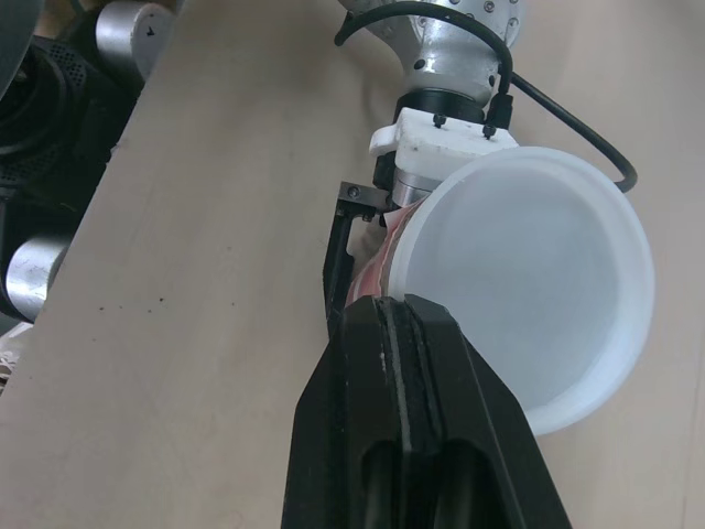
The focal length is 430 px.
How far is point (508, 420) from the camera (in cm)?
6.2
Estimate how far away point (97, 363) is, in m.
0.234
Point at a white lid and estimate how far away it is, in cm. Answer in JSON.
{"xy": [534, 285], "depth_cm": 11.7}
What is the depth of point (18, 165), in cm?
35.7
